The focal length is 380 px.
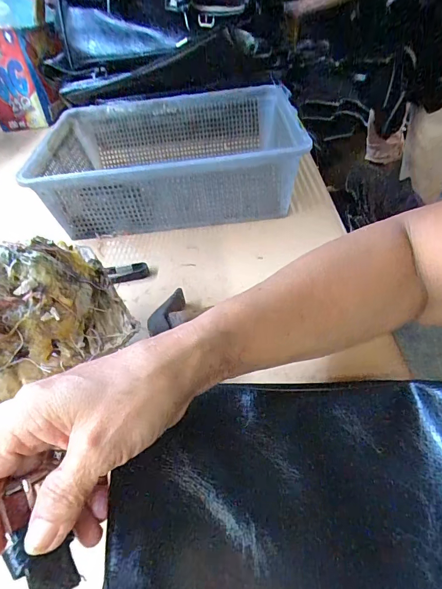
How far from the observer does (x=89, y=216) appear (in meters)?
0.424

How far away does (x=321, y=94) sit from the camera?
1.373 meters

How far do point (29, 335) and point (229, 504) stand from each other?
150mm

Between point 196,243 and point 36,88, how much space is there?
571mm

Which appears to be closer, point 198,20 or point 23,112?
point 198,20

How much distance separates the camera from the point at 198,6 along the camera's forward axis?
53.4 cm

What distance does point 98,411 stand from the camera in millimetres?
161

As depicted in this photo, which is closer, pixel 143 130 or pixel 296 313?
pixel 296 313

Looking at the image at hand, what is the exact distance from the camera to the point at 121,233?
0.446 metres

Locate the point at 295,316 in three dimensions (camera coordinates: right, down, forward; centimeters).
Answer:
(4.3, 1.3, 22.0)

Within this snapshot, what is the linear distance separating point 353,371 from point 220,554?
0.496 ft

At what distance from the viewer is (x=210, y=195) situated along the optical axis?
1.357 feet

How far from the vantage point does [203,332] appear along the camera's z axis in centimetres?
19.3

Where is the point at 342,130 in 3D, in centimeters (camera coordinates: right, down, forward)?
(52.5, -71.0, 164.6)

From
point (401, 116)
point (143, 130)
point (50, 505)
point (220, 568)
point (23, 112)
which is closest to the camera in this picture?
point (50, 505)

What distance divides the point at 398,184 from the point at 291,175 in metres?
1.044

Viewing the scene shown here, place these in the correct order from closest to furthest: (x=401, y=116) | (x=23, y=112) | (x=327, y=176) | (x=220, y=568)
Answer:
(x=220, y=568) < (x=23, y=112) < (x=401, y=116) < (x=327, y=176)

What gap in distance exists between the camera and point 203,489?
0.216 m

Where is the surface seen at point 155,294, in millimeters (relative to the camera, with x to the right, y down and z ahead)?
(-64, 0, 370)

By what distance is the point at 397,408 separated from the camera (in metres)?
0.239

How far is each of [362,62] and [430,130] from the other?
0.315 m

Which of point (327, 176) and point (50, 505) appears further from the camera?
point (327, 176)

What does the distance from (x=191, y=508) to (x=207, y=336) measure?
0.325 feet
